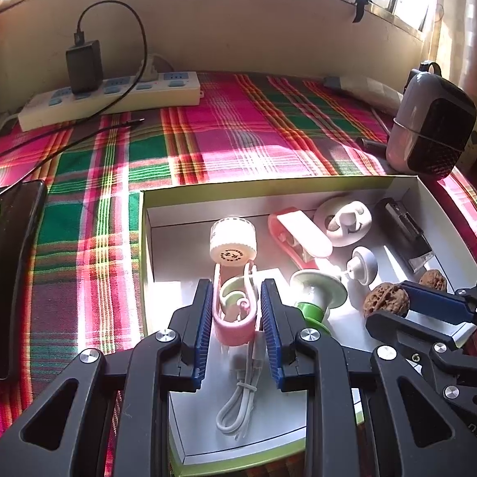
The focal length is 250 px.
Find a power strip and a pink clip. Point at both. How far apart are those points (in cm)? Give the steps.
Power strip: at (173, 89), depth ≈ 27.4 cm
Pink clip: at (292, 229), depth ≈ 15.2 cm
Gap in the image plane ≈ 20.0 cm
Depth gap = 27.4 - 15.2 = 12.2 cm
Distance = √(gap in the image plane² + depth gap²) = √(20.0² + 12.2²) = 23.4 cm
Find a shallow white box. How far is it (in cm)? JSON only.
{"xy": [178, 217], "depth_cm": 16.3}
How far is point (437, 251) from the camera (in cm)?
18.0
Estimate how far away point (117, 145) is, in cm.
22.7
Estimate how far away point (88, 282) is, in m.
0.14
